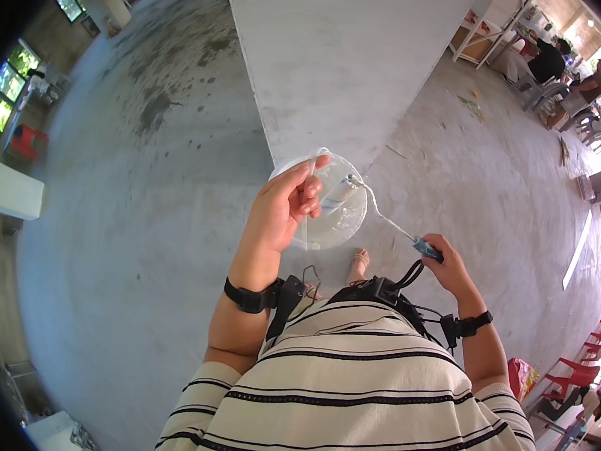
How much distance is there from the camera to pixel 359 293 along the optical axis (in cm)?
45.6

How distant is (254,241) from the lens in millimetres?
266

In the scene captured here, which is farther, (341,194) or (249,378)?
(341,194)

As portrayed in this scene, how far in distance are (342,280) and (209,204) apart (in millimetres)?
1063

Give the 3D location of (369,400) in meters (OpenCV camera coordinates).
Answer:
(0.060, 0.159, 0.159)

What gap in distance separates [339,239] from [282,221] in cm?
17.0

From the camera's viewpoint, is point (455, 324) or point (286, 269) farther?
point (286, 269)

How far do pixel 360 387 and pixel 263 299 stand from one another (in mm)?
168

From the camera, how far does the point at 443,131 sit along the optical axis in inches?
60.07

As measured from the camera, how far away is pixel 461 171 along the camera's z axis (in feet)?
4.811

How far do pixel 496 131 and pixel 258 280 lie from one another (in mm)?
2595

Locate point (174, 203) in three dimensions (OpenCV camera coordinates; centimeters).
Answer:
(-92.1, -16.0, 150.0)

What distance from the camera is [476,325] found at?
0.300 metres

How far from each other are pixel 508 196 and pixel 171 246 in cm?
279.6

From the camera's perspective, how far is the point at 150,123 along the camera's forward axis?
5.156 ft

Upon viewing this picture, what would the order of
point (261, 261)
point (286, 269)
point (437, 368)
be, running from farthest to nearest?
point (286, 269) > point (261, 261) > point (437, 368)

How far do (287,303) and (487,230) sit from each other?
1.837 m

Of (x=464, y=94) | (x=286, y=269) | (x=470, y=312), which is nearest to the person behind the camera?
(x=470, y=312)

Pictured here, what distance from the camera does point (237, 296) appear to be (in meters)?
0.288

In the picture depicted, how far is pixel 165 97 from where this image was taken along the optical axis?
1619 mm

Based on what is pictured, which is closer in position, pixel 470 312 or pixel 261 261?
pixel 261 261

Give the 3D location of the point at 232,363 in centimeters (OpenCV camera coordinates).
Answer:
(-10.2, 19.9, 28.3)

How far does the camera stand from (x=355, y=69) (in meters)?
0.483
